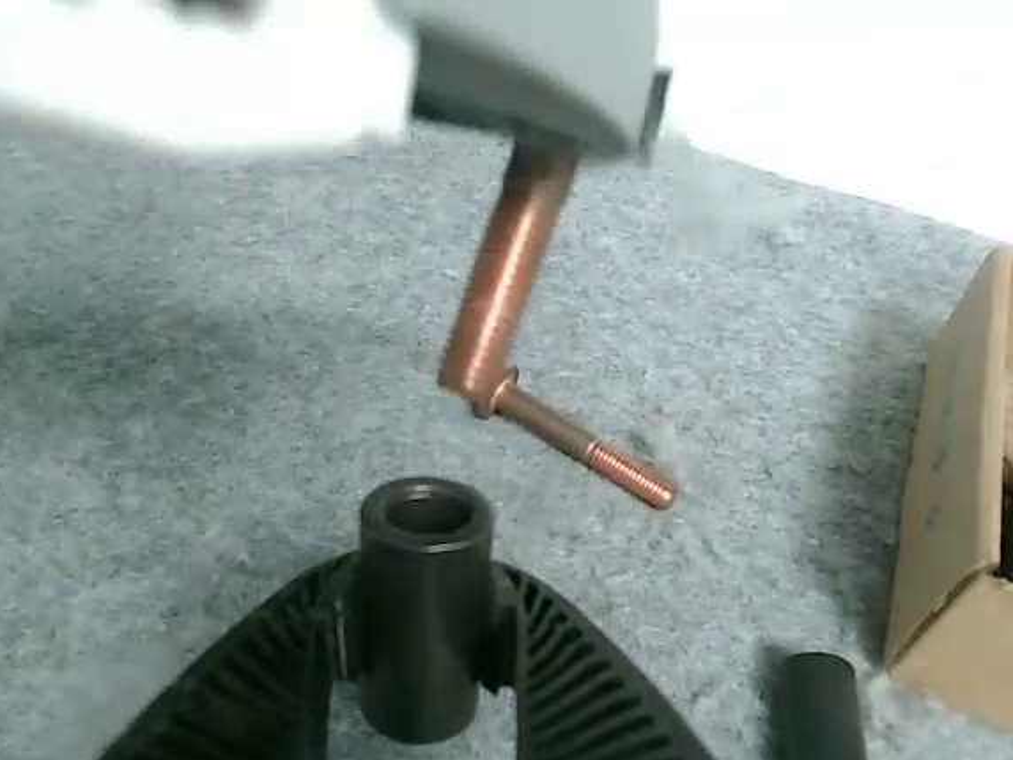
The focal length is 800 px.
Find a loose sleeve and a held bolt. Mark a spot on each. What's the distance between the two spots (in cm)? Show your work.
Loose sleeve: at (819, 730), depth ≈ 18.4 cm
Held bolt: at (500, 266), depth ≈ 10.5 cm
Difference in the image plane ≈ 11.9 cm
Depth difference = 18.4 − 10.5 = 7.9 cm
Distance = √(difference in the image plane² + depth difference²) = √(11.9² + 7.9²) = 14.3 cm
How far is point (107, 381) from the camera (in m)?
0.262
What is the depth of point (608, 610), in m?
0.217
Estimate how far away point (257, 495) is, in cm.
23.3
